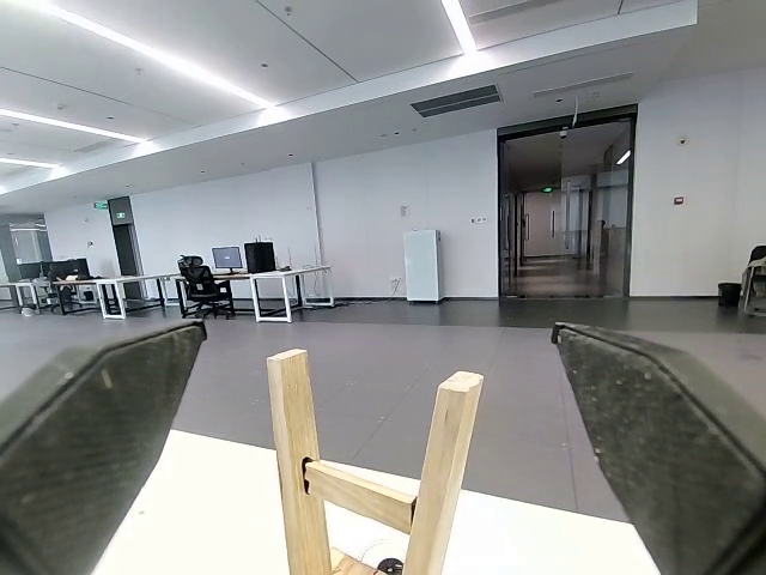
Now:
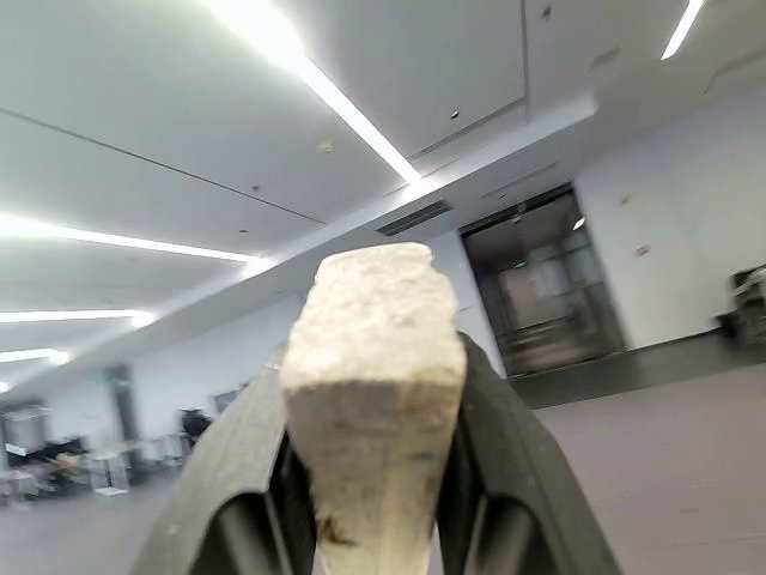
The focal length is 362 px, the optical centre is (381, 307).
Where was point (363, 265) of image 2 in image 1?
moved
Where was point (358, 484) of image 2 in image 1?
out of view
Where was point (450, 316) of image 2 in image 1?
moved
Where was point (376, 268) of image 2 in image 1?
moved
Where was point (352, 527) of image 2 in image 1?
out of view
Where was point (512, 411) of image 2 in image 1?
on the gripper
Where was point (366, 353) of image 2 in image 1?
out of view
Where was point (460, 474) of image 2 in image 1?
on the gripper
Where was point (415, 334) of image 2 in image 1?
moved
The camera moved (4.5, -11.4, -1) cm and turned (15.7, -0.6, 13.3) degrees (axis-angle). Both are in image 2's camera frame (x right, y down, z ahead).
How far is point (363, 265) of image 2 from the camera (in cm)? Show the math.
Match in image 1: it moved, so can't triangulate
Depth by eye ~ 8.0 cm
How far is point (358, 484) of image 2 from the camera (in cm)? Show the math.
Match in image 1: out of view, so can't triangulate
Depth by eye ~ 6.5 cm
